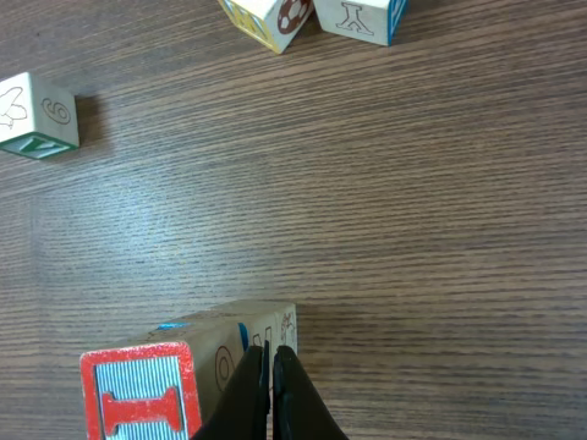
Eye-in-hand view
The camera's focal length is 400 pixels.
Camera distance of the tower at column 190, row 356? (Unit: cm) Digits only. 8.4
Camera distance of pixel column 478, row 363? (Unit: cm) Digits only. 15.4
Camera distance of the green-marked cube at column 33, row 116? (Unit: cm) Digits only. 17.7
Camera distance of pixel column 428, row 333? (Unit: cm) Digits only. 15.9
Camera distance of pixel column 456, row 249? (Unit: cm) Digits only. 15.9
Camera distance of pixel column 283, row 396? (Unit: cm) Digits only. 6.8
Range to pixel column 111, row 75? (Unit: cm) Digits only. 20.4
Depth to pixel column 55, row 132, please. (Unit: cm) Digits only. 18.9
